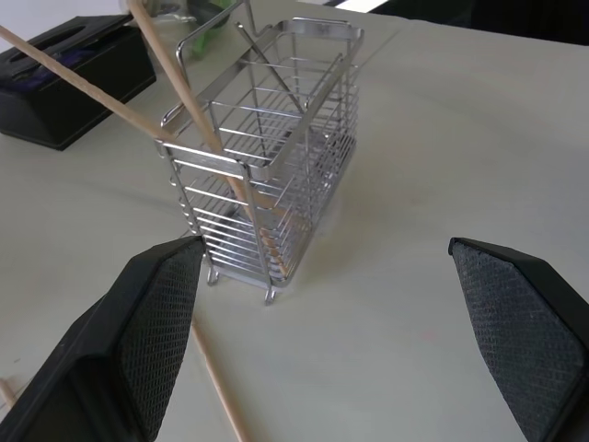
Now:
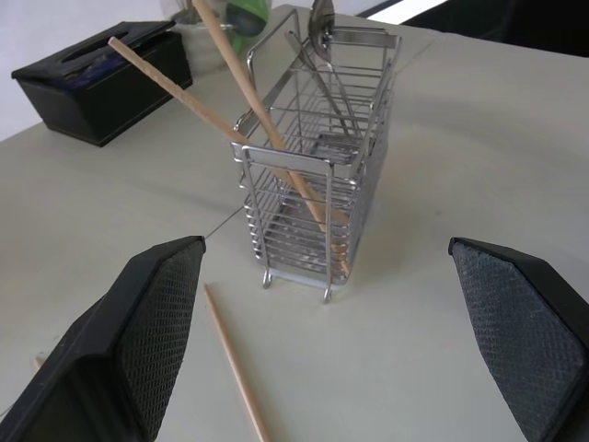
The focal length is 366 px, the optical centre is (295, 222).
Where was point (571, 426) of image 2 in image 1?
on the gripper
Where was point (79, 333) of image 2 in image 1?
on the gripper
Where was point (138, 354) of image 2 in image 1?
on the gripper
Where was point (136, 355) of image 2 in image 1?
on the gripper
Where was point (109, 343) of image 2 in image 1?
on the gripper
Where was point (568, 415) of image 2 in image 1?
on the gripper
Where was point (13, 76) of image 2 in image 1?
out of view
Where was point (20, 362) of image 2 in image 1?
out of view
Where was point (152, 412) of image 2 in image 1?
on the gripper
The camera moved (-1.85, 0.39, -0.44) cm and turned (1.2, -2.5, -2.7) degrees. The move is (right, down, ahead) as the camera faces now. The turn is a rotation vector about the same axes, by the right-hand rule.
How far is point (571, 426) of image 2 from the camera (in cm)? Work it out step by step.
In image 1: it moves with the camera, so can't triangulate
Depth ≈ 6.0 cm
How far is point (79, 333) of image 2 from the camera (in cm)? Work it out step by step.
In image 1: it moves with the camera, so can't triangulate
Depth ≈ 5.9 cm
